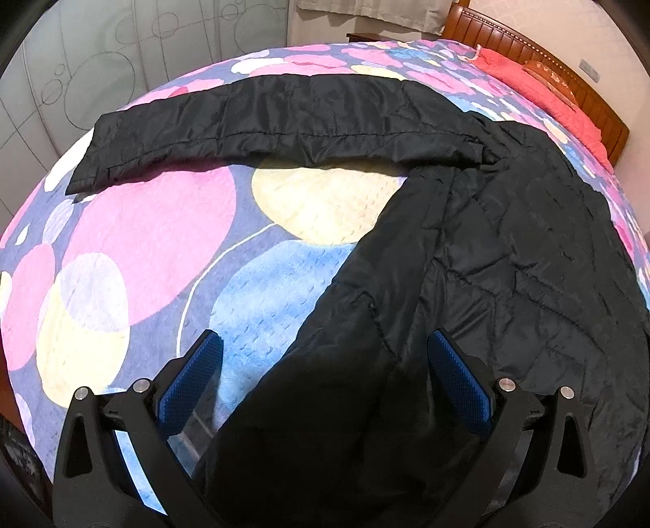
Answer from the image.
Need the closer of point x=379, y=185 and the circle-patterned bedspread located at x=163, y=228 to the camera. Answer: Closer: the circle-patterned bedspread located at x=163, y=228
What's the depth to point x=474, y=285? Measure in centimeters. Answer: It's roughly 11.1 centimeters from the lens.
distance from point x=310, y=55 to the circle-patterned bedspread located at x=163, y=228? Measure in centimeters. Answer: Just about 44.6 centimeters.
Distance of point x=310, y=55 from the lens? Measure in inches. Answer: Maybe 14.2 inches.
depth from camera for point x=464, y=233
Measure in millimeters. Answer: Somewhere near 127 millimeters.
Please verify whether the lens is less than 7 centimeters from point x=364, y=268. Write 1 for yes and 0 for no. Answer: 0
